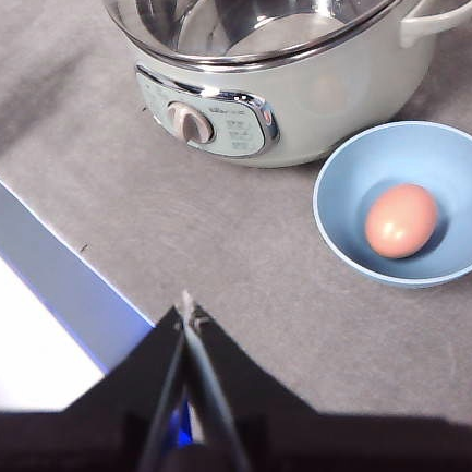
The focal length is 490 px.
1. If the lid and the egg @ 402,217 were swept rightward together in the camera's view, which of the egg @ 402,217 or the lid would be at the back, liable to be bumped from behind?
the lid
2. If the egg @ 402,217 and the lid swapped places, on which side of the lid would the egg @ 402,217 then be in the image, right or left?
left
3. If the image is revealed gradually from the bottom up, which of the lid or the egg @ 402,217 appears last?
the lid
4. Suppose the blue plate @ 436,157 gets bumped leftward in the photo. Does that move it toward the centre?
yes
